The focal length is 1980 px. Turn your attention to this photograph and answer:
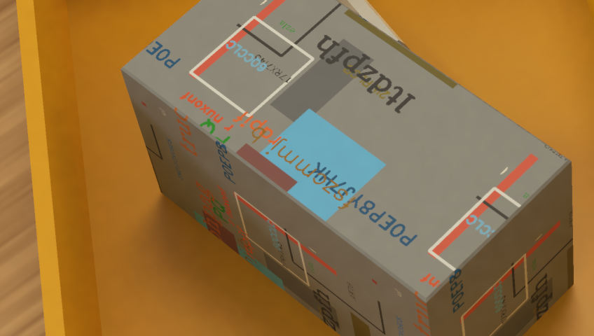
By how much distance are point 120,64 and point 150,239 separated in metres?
0.078

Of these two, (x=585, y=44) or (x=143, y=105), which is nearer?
(x=143, y=105)

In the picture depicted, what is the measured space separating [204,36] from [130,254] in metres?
0.089

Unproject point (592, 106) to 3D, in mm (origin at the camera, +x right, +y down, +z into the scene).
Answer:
(103, -22, 692)

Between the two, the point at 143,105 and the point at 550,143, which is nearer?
the point at 143,105

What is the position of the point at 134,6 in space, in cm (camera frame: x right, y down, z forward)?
(-6.1, -6.0, 74.3)

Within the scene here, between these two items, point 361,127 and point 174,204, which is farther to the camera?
point 174,204

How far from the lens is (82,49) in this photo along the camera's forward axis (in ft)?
2.411

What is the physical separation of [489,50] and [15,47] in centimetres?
17.7

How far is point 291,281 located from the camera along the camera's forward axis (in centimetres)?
65.2

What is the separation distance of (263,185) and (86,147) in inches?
4.74

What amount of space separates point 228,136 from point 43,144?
59mm

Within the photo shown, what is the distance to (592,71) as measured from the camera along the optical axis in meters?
0.701

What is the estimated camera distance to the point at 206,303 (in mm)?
666

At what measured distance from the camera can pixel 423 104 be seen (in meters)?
0.611

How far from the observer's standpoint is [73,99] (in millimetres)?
713

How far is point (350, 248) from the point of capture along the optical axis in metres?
0.588

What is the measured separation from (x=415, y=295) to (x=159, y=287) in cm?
12.7

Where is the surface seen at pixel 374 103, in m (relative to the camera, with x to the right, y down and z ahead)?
(0.024, -0.020, 0.613)

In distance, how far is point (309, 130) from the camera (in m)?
0.610

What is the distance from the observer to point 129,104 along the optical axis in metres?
0.718
